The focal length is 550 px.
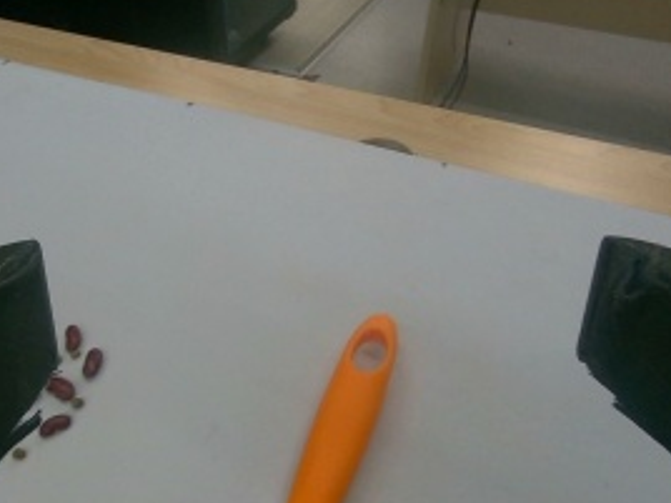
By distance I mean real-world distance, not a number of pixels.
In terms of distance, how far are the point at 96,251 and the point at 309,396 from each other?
15.5cm

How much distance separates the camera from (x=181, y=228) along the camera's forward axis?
12.73 inches

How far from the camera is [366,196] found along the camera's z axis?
0.352 metres

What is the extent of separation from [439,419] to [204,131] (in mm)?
266

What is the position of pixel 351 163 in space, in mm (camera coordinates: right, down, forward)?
(10, -60, 377)

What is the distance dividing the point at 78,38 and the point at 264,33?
1460 millimetres

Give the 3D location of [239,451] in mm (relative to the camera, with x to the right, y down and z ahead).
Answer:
(-41, 86, 227)

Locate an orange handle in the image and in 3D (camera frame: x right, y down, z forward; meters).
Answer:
[336,444], at (0.000, 0.078, 0.219)

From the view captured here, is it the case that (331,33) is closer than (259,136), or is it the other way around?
(259,136)

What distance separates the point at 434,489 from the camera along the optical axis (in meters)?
0.223

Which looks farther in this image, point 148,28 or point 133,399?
point 148,28

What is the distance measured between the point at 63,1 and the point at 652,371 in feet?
5.118

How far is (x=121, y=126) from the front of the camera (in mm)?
400

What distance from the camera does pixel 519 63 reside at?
1688mm

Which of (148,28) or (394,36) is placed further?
(394,36)

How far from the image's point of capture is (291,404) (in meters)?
0.245

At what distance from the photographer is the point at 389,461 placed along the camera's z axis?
0.230m

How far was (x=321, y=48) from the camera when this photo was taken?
2.001m
